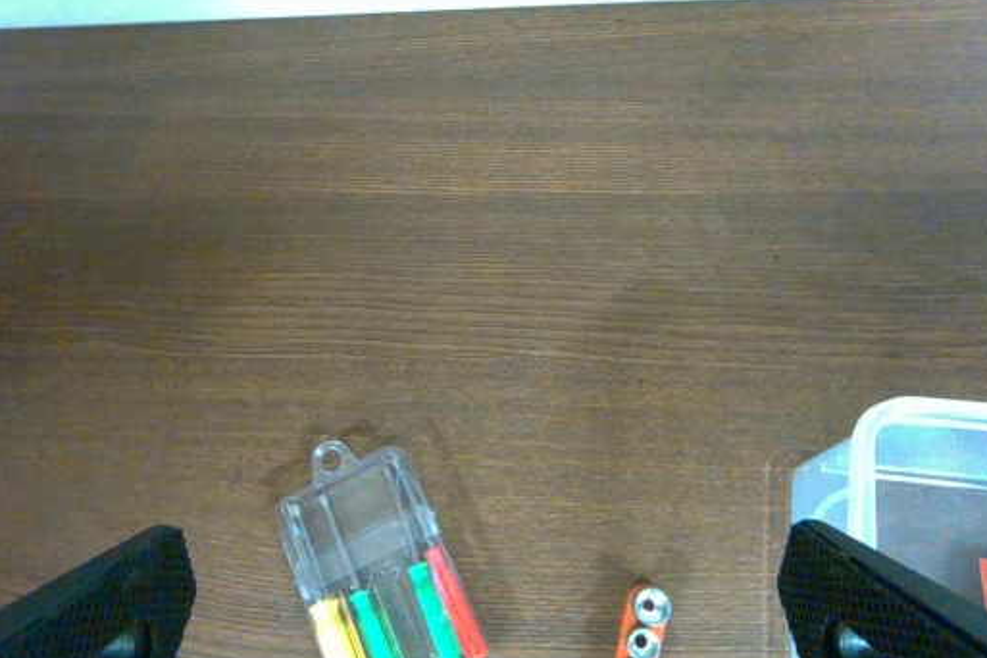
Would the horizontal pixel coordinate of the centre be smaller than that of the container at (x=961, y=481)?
Yes.
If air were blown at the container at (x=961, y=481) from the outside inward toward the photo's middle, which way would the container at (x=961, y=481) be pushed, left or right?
Left.
